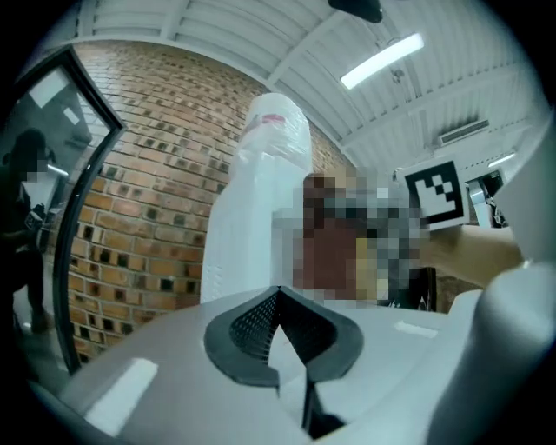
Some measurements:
Prompt: does the spot at x=328, y=142 sit closer to the lens than the spot at x=240, y=328 does
Response: no

Prompt: how far away is the spot at x=248, y=220 from the camera in this shot
Response: Its depth is about 0.15 metres.

Prompt: What depth does the camera see the spot at x=292, y=159 at?
Response: 0.32 metres, roughly.

Prompt: 1 metre: is the spot at x=386, y=151 farther than that from the camera?
Response: yes

Prompt: What is the true 3D distance from the spot at x=240, y=328 to the spot at x=248, y=220?
Response: ~0.11 metres

Prompt: Tell me which of the spot at x=365, y=118 and the spot at x=268, y=117 sits nearer to the lens.
Response: Looks like the spot at x=268, y=117.

